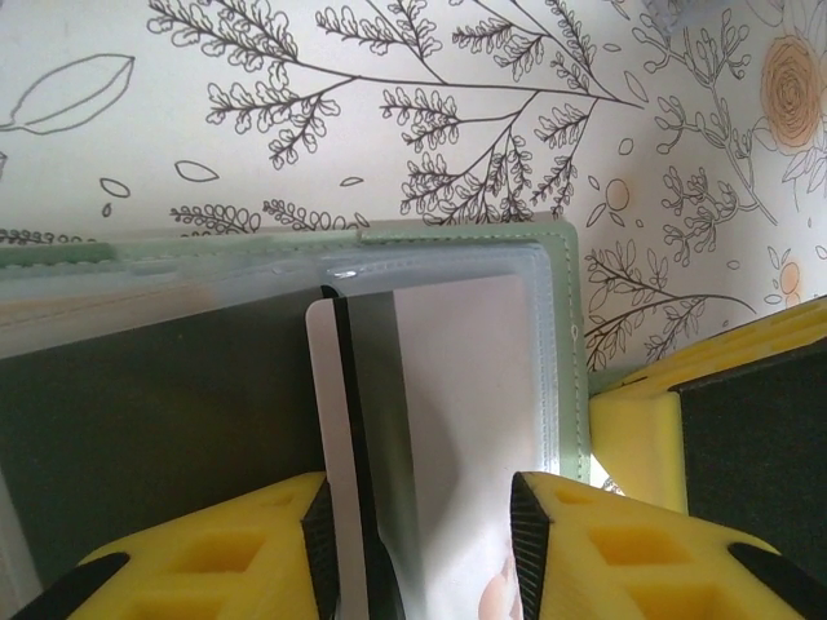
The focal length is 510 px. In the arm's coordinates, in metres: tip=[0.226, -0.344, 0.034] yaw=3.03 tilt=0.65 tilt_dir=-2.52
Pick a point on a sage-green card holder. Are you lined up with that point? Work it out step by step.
Sage-green card holder: pixel (564, 339)
Where the gripper would land if lowered straight down: (414, 486)
Gap right in the image ≈ 0.051 m
Gap up in the image ≈ 0.025 m
Image right, in the arm's axes = (cos(yaw), sin(yaw)) = (cos(3.03), sin(3.03)) = (-0.994, 0.111)
Image up, in the arm's axes = (-sin(yaw), cos(yaw)) = (-0.111, -0.994)
Move = gap right * image right + gap up * image up = 0.051 * (-0.994, 0.111) + 0.025 * (-0.111, -0.994) = (-0.053, -0.019) m
Goal = tip + move = (0.226, -0.344) + (-0.053, -0.019) = (0.173, -0.363) m
Length of the move = sqrt((-0.053)^2 + (-0.019)^2) = 0.056 m
Lined up (within 0.02 m)? 0.056 >= 0.02, so no
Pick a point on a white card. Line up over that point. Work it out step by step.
White card: pixel (446, 413)
Where the gripper would land if lowered straight down: (414, 486)
Gap right in the image ≈ 0.008 m
Gap up in the image ≈ 0.013 m
Image right, in the arm's axes = (cos(yaw), sin(yaw)) = (cos(3.03), sin(3.03)) = (-0.994, 0.111)
Image up, in the arm's axes = (-sin(yaw), cos(yaw)) = (-0.111, -0.994)
Move = gap right * image right + gap up * image up = 0.008 * (-0.994, 0.111) + 0.013 * (-0.111, -0.994) = (-0.009, -0.012) m
Goal = tip + move = (0.226, -0.344) + (-0.009, -0.012) = (0.217, -0.356) m
Length of the move = sqrt((-0.009)^2 + (-0.012)^2) = 0.015 m
Lined up already (within 0.02 m)? 0.015 < 0.02, so yes
